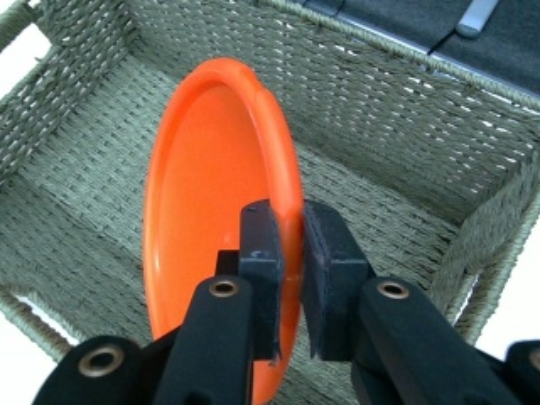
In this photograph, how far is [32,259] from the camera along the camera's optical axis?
0.317 metres

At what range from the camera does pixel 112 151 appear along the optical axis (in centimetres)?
35.2

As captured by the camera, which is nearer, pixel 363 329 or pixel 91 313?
pixel 363 329

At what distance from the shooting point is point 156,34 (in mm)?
372

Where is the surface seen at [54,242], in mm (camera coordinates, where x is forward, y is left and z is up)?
(321, 196, -36)

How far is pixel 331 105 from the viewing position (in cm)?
31.4

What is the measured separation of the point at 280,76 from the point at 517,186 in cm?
19.5

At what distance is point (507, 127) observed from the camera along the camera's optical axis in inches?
9.34

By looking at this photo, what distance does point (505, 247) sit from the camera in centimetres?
19.3

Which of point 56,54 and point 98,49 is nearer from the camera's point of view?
point 56,54

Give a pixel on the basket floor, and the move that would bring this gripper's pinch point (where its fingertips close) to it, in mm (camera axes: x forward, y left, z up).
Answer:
(61, 210), offset (220, 198, -1)

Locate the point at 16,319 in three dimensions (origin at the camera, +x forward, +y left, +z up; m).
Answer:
(0.186, 0.135, -0.062)

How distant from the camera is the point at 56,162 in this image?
0.349 m

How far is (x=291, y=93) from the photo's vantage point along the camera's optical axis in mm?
332

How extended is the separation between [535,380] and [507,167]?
0.247 meters

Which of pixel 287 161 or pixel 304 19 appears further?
pixel 304 19

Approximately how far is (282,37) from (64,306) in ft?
0.844

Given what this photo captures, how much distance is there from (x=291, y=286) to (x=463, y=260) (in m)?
0.203

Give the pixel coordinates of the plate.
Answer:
[208,203]
